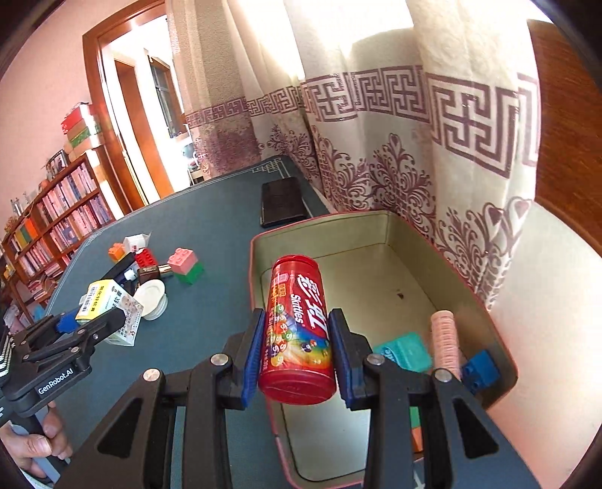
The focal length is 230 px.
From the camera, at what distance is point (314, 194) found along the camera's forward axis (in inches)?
17.13

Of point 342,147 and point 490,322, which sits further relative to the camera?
point 342,147

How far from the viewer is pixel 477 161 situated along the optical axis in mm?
97

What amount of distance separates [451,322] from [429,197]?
119 mm

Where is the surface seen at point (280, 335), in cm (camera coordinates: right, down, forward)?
(-0.7, 3.3, 9.5)

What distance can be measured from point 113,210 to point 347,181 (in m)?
1.53

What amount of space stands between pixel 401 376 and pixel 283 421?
13.5cm

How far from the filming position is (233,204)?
469mm

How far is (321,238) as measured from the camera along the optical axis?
282mm

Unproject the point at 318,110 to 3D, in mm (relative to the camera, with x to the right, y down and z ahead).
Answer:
(22, -151, 204)

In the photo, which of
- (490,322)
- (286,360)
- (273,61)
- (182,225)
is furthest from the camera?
(182,225)

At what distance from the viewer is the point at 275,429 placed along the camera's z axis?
11.1 cm

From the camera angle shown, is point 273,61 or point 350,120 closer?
point 350,120

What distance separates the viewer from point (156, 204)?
0.59 m

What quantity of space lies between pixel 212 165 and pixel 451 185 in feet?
2.16

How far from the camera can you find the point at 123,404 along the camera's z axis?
4.7 centimetres

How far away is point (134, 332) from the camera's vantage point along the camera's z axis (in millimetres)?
173

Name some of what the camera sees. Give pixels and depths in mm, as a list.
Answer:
- open red tin (391, 225): 275 mm
- ointment box (109, 301): 151 mm
- teal pack (405, 350): 173 mm
- pink roll (445, 338): 164 mm
